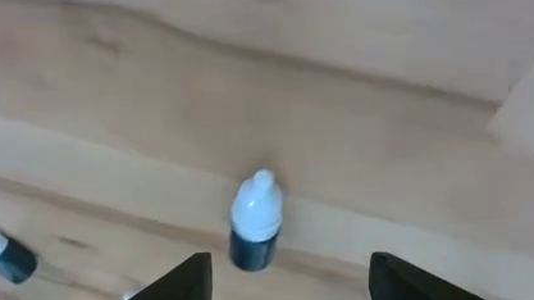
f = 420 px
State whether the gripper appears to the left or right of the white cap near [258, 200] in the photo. Right
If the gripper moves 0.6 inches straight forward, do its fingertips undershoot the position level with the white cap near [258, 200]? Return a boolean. True
